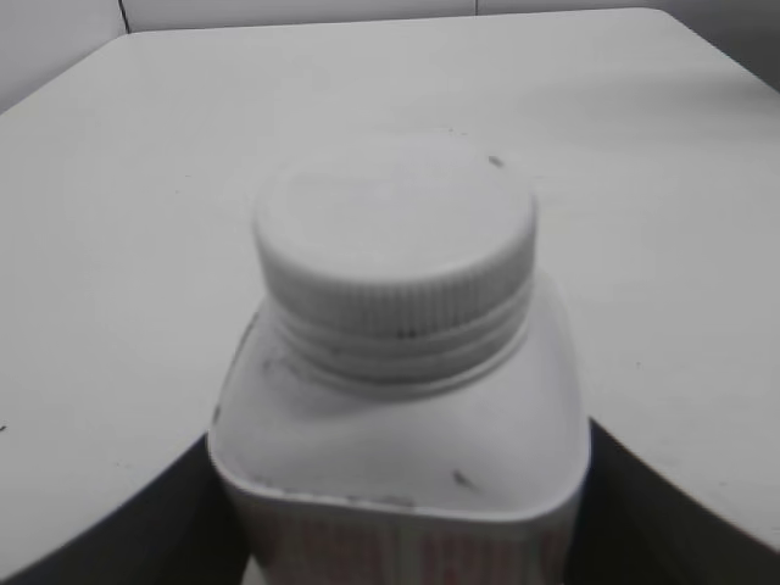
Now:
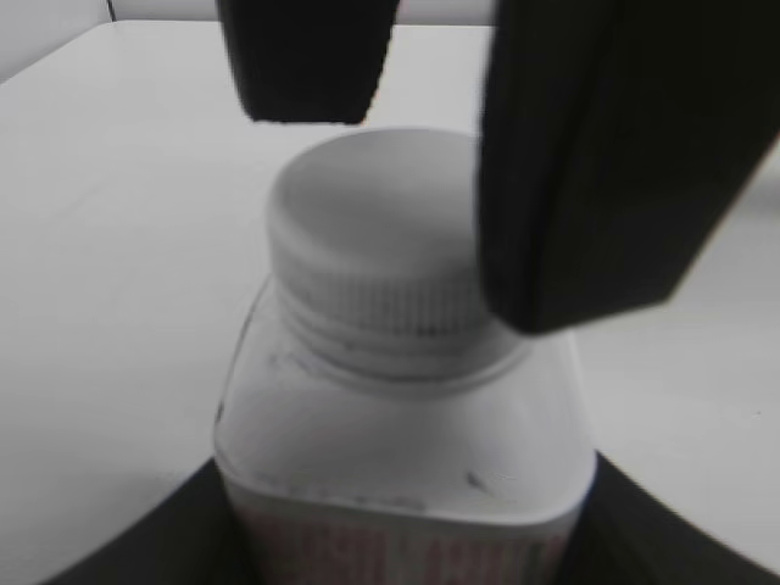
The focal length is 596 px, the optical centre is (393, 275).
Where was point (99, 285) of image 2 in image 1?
[120, 190]
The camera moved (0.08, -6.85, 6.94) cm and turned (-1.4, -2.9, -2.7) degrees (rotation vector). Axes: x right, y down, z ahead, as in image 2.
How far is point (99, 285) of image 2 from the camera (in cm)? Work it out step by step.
Match in image 1: (120, 190)
Lens distortion: small
Corrected for the turn = (120, 190) rotated by (1.4, 2.9, 2.7) degrees = (159, 165)
Shift in y = 165 - 285 = -120 px
Pixels from centre = 165 - 275 = -110 px
Depth = (focal length · move down - pixels from centre · move ahead) / shift = (596 · (-6.85) - (-110) · 6.94) / (-120) = (-4082.6 - (-763.4)) / (-120) = -3319.2 / (-120) = 27.7 cm
